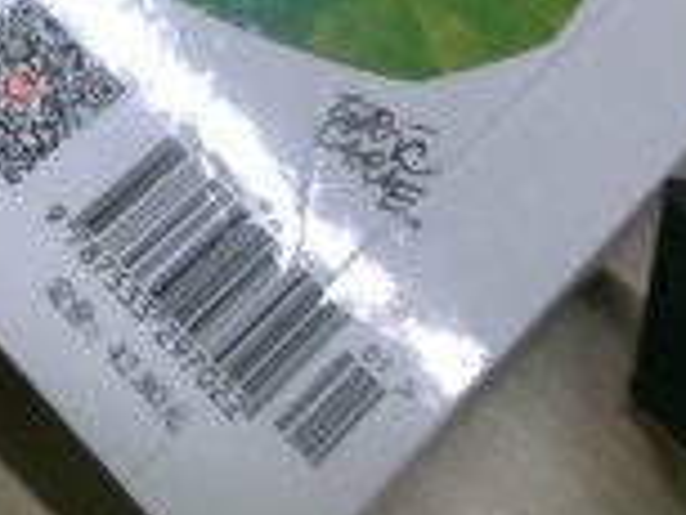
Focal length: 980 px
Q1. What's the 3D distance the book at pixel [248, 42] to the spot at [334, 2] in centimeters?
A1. 1.0 centimeters

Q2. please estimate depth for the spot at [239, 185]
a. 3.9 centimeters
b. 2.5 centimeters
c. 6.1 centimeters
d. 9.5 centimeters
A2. d

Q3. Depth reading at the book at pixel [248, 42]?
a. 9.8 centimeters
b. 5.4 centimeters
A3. a

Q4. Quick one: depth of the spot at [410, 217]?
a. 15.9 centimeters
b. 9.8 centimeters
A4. b

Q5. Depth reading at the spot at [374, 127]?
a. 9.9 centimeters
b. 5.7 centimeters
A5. a

